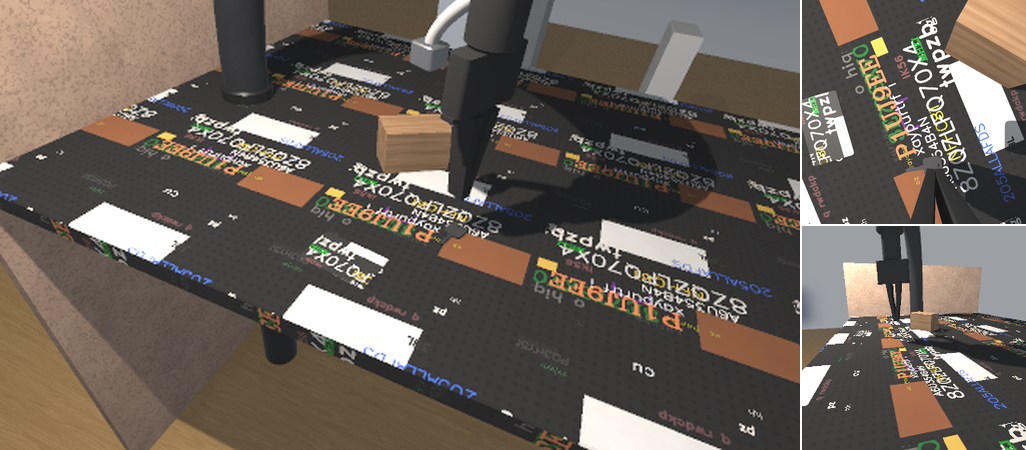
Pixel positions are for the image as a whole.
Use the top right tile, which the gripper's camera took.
The depth of the key near (927, 164) is 18.3cm.
The distance from the camera to the card near (824, 128) comes out to 19.1cm.
Between the block near (1005, 34) and the spot at (910, 1), the one that comes first in depth is the block near (1005, 34).
In this image, the depth of the spot at (938, 132) is roughly 18.6cm.
The distance from the camera to the spot at (809, 188) comes out to 19.1cm.
The distance between the lens and the spot at (912, 15) is 19.0cm.
